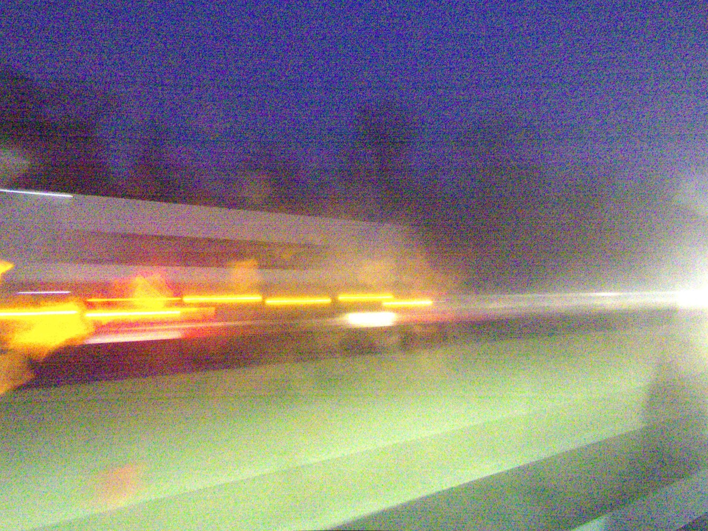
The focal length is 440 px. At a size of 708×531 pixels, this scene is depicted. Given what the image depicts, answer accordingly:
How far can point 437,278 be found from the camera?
19.1 metres

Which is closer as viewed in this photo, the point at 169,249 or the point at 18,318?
the point at 18,318

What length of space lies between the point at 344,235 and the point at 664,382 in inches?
513

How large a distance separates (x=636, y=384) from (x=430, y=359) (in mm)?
2926

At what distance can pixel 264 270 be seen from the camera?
15.4 metres

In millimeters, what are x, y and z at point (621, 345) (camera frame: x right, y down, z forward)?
(2873, 828, 4702)

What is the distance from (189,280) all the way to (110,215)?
2927mm

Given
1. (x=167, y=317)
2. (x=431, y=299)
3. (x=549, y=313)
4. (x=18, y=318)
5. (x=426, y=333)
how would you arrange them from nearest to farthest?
(x=426, y=333) → (x=549, y=313) → (x=18, y=318) → (x=167, y=317) → (x=431, y=299)

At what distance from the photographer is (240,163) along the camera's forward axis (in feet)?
47.7

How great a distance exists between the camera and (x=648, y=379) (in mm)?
4813

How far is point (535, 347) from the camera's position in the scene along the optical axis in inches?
155

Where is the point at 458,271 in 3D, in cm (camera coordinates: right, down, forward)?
(1177, 58, 4930)

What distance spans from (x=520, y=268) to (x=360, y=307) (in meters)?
43.0

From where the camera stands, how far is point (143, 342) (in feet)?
13.4

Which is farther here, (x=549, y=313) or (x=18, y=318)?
(x=18, y=318)

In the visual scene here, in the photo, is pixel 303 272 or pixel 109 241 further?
pixel 303 272

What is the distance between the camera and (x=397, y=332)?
5597mm

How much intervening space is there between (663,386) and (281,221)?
42.0 feet

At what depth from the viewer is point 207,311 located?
14.3m

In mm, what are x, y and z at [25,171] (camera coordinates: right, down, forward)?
(-20254, -5592, 26747)

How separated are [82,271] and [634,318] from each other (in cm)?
1362

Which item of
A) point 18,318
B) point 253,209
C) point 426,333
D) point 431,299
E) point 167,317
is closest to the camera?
point 426,333

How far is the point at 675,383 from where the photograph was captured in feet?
16.5
